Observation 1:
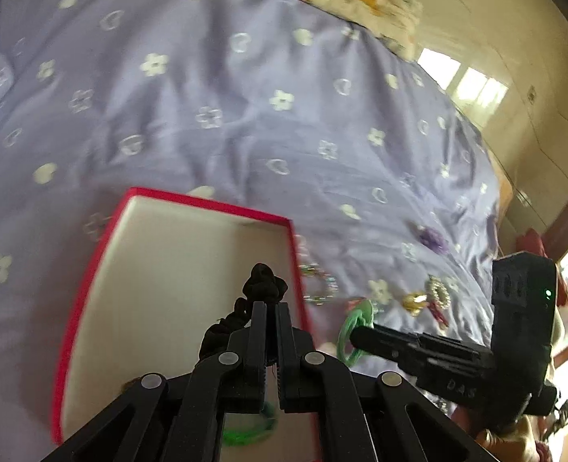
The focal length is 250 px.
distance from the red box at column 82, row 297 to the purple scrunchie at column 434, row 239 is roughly 23.8 inches
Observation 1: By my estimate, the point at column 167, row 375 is 6.5 inches from the camera.
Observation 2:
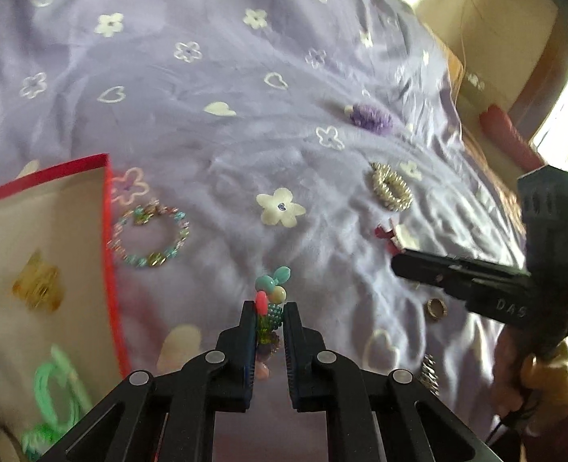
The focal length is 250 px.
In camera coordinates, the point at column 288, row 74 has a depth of 14.5 inches.
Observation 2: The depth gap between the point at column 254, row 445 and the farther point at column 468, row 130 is 27.3 inches.
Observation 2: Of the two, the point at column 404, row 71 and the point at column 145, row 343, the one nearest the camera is the point at column 145, row 343.
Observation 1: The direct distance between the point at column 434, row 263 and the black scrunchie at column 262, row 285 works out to 18.0 inches.
